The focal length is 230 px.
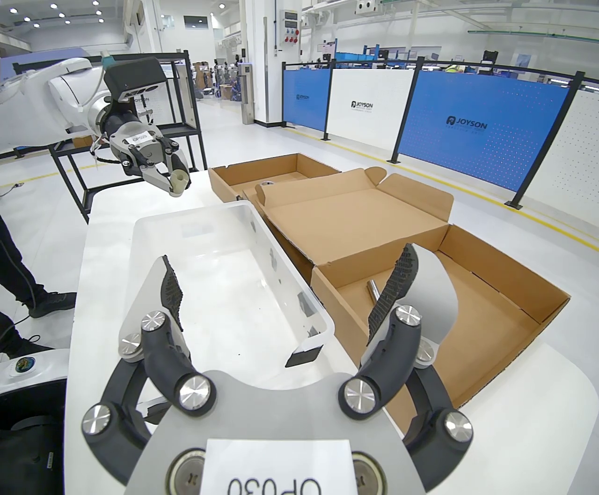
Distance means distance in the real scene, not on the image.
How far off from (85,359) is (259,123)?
16.093ft

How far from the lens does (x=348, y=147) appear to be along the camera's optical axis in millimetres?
3490

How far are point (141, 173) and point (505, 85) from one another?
3.18 meters

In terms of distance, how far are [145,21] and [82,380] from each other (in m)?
6.28

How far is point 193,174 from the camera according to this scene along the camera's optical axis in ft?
2.50

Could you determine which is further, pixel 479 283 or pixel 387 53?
pixel 387 53

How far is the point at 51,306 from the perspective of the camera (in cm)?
95.7

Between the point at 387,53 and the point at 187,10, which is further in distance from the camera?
the point at 187,10

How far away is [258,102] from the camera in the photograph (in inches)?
168.99

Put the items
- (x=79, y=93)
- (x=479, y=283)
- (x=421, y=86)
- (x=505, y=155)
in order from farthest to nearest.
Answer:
(x=421, y=86)
(x=505, y=155)
(x=479, y=283)
(x=79, y=93)

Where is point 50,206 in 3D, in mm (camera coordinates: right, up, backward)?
(-2156, 310, -1915)

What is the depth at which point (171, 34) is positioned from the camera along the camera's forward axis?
434.0 cm

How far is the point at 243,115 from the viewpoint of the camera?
14.685 ft

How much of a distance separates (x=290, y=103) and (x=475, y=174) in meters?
3.20

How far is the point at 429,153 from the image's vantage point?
9.066 feet

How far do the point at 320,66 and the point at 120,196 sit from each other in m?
4.38

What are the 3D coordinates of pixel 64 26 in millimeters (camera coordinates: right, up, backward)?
(-4485, 4296, -3842)

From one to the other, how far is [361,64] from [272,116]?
1826 millimetres

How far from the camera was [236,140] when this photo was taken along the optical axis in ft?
11.60

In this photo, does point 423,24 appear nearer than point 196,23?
Yes

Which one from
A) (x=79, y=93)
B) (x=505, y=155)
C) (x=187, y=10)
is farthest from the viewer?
(x=187, y=10)

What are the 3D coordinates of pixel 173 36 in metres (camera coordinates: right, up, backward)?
(-2.404, 4.246, -4.368)

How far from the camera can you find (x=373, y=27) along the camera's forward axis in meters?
3.86
